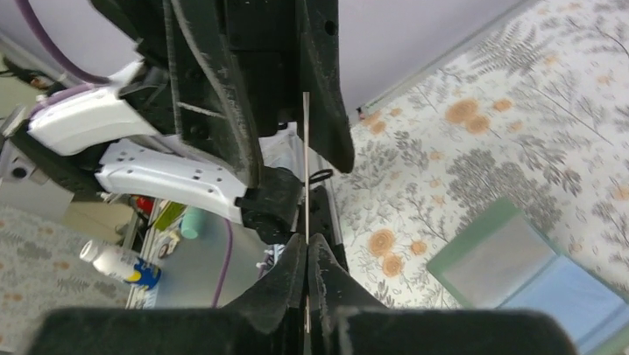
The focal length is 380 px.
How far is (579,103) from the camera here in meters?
0.43

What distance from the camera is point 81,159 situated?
47.1 centimetres

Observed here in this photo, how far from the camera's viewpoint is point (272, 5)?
207 millimetres

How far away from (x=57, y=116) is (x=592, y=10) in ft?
2.16

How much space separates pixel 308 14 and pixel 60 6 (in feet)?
1.99

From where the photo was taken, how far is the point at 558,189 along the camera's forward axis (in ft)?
1.28

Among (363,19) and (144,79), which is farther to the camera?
(363,19)

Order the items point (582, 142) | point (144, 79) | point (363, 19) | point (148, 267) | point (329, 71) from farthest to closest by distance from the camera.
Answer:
point (148, 267) > point (363, 19) > point (582, 142) > point (144, 79) > point (329, 71)

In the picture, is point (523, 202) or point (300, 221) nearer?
point (523, 202)

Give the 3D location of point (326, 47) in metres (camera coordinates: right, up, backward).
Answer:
(0.006, 0.064, -0.191)

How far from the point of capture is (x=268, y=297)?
0.08 meters

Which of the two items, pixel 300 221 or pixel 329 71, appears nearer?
pixel 329 71

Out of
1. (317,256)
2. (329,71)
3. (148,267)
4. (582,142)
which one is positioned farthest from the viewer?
(148,267)

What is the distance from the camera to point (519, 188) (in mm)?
420

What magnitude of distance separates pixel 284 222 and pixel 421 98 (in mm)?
311

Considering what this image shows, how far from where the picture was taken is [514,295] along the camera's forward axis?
351 millimetres

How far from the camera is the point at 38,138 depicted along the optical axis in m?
0.43

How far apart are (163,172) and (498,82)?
46.5cm

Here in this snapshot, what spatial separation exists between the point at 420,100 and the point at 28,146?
1.766 feet

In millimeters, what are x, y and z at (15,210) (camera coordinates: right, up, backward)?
(-1617, -177, -1999)

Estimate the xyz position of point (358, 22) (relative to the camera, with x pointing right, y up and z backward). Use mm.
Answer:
(77, 272, -676)

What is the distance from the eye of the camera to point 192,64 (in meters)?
0.19

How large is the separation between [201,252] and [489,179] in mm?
563
